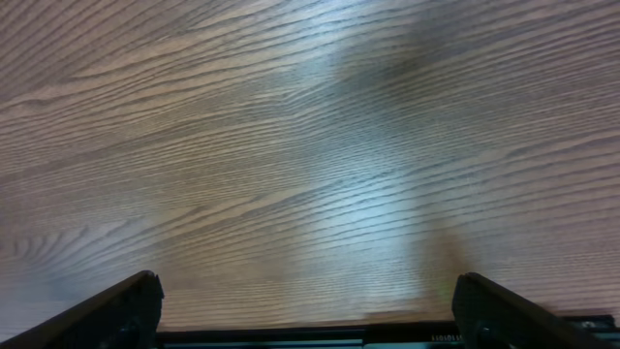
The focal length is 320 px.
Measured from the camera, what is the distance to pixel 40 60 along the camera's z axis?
0.297 m

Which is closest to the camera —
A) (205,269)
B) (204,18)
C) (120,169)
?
(204,18)

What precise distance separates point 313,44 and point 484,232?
22.9cm

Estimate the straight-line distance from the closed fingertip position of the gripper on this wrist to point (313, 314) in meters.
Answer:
0.332

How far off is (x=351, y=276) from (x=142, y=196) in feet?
0.827

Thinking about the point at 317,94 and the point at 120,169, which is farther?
the point at 120,169

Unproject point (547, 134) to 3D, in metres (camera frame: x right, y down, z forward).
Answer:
(0.186, -0.030, 0.241)

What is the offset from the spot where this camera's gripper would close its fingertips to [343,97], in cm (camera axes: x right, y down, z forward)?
(3.0, -9.7, 16.3)

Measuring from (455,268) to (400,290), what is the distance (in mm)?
65

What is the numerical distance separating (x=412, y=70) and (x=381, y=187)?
0.348ft

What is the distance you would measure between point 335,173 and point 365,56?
10.5cm

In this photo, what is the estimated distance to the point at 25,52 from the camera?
0.972 ft

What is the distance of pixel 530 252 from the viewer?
0.292 meters

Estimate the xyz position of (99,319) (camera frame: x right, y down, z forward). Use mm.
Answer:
(-45, 32, 68)

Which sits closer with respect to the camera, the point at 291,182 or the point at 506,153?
the point at 506,153

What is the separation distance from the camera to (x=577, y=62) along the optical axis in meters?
0.215

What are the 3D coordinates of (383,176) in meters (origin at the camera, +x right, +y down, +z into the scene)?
(0.069, 0.004, 0.285)

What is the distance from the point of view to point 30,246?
44.5cm

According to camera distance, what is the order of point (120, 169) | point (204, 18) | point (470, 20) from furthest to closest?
point (120, 169), point (204, 18), point (470, 20)

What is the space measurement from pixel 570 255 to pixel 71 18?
0.495 m

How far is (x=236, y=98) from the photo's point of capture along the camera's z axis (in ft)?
0.908

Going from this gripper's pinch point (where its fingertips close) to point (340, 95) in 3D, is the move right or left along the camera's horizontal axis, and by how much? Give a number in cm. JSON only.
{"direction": "right", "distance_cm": 2.8}

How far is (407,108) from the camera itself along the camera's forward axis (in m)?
0.252

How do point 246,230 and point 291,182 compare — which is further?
point 246,230

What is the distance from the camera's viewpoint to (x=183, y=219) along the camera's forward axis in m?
0.360

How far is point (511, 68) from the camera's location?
22.4 cm

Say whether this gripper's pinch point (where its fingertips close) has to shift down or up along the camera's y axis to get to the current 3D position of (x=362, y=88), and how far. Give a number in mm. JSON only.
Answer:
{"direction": "up", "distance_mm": 102}
